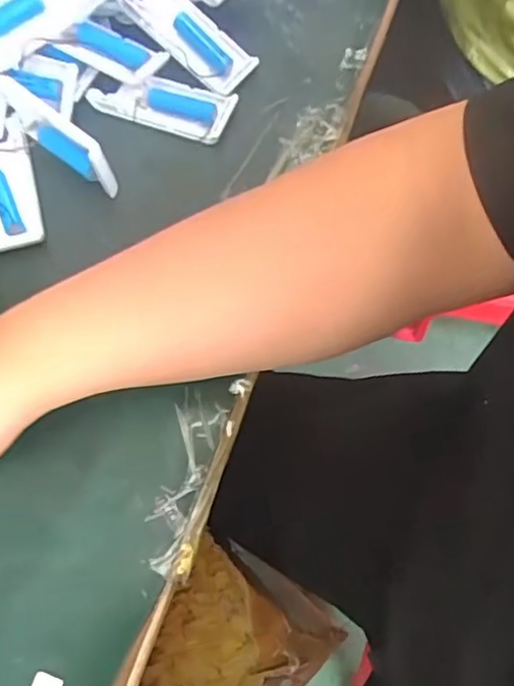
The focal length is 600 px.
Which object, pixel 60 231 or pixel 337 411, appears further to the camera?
pixel 337 411

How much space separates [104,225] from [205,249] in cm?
13.2

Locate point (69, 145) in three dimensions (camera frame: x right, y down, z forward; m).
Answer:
(-0.123, -0.124, 0.444)

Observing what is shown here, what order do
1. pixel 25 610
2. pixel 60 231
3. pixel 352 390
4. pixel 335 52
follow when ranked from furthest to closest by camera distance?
pixel 352 390 > pixel 335 52 > pixel 60 231 > pixel 25 610

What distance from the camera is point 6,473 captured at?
36.6 centimetres

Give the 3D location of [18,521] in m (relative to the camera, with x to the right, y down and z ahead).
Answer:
(-0.144, 0.112, 0.360)

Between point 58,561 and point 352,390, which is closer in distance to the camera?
point 58,561

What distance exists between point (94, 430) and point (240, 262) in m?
0.134

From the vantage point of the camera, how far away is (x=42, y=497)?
36.2cm

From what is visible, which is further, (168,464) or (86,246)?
(86,246)

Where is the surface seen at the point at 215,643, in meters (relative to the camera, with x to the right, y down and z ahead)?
(-0.054, 0.392, 0.718)

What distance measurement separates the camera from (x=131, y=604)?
332 mm

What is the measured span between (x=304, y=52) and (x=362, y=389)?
0.274 metres

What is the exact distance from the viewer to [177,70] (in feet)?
1.590

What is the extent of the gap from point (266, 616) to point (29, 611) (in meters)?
0.250

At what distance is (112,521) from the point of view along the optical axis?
35.5cm

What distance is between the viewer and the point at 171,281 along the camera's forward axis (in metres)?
0.346

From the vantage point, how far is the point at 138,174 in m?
0.470

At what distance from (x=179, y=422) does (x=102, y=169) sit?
0.182 meters

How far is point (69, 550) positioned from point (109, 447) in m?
0.066

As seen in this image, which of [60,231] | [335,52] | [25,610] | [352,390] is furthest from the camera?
[352,390]

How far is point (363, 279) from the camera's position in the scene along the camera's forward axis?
0.344 m

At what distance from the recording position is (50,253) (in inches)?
17.64
